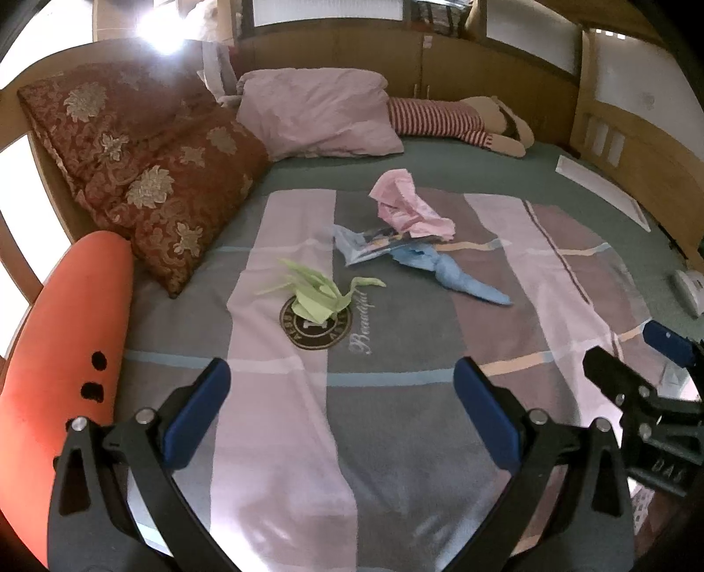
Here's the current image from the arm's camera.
### I'd like the distance from the camera to the spot at [145, 346]. Report lengths in centimetres. Round it. Number only.
28

### Distance of the spot at [545, 210] from the lens, in centimetres? Round it. Number only.
48

### how far is it the spot at [250, 284] to the spot at [419, 144]
Report lengths in centimetres. Round it. Number only.
74

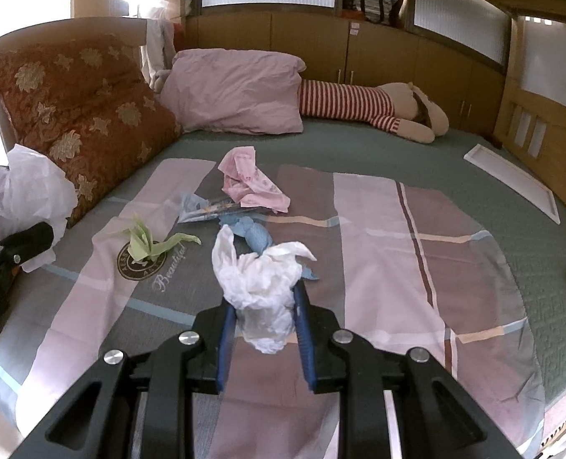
### I'd like the distance from the camera to the spot at [470, 291]. Report lengths in centimetres. Round it. Number only.
32

### Distance of the spot at [187, 298] from the lens, in centimetres? Round it. Number only.
30

### how far is it the spot at [235, 237] to the spot at [358, 174]
Report lengths in centimetres. Round it. Number only.
35

